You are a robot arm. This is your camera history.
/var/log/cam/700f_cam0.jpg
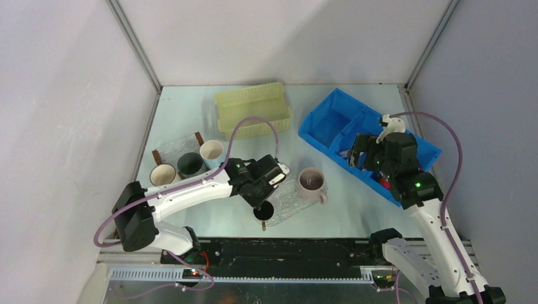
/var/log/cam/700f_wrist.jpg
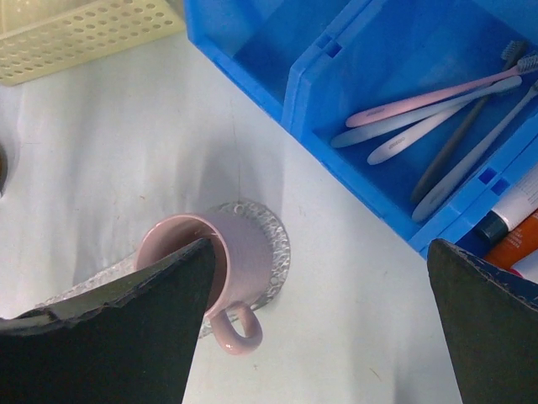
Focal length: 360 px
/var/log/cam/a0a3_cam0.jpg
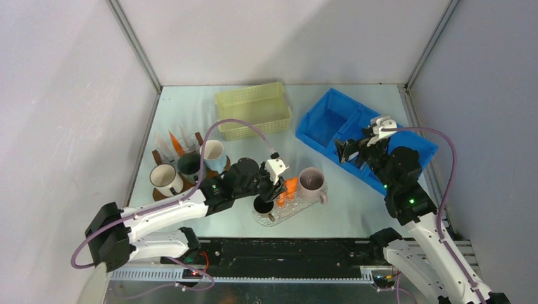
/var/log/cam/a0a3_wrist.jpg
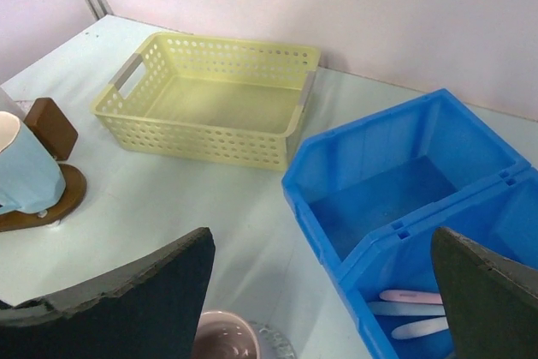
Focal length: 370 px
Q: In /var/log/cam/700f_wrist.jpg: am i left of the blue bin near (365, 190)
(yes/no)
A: yes
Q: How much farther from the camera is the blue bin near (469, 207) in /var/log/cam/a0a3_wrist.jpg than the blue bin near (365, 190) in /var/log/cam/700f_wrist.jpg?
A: 5.6 centimetres
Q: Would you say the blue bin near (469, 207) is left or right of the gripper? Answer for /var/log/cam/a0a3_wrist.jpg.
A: right
